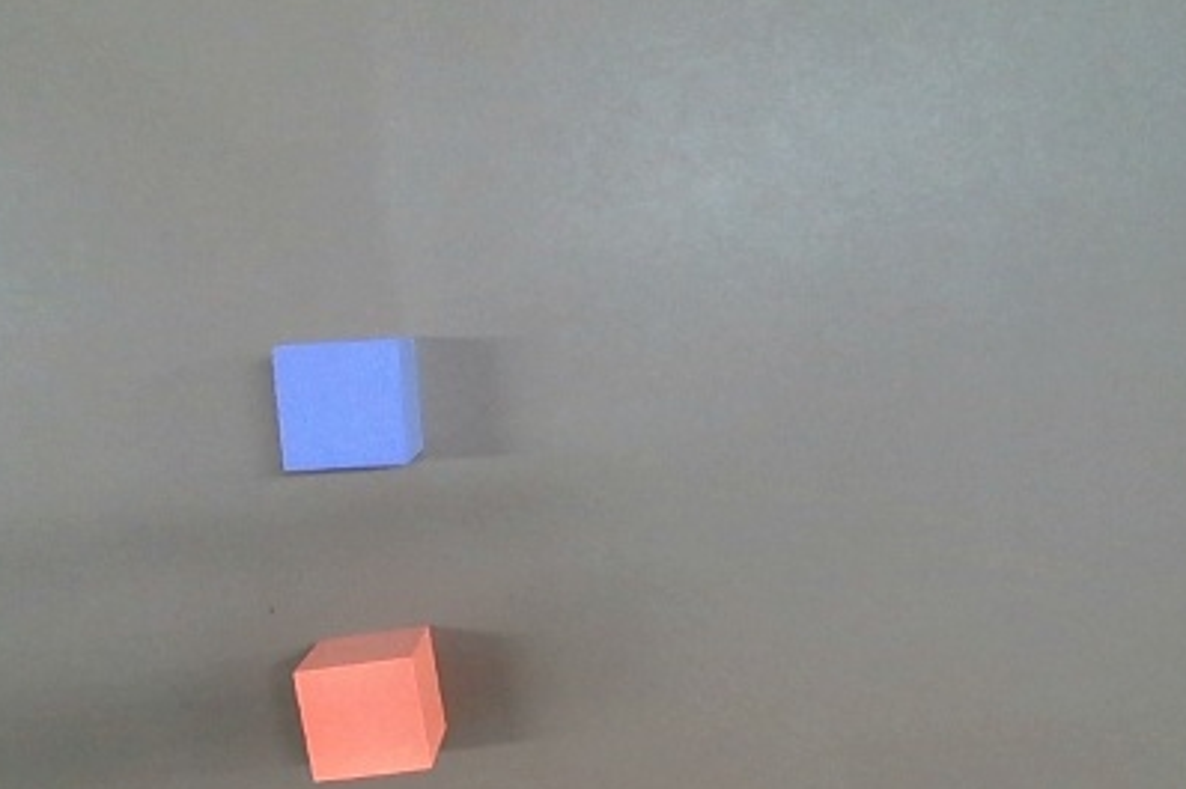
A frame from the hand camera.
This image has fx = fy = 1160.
### Estimate the blue block @ (350, 391)'s real width, not how big it looks in the image.
approx. 6.7 cm

### Quick one: depth of the blue block @ (350, 391)?
approx. 54.9 cm

### What's the range from the camera to the orange block @ (368, 689)?
approx. 57.7 cm

### What is the Euclidean distance between the blue block @ (350, 391) and the orange block @ (368, 689)?
approx. 14.8 cm

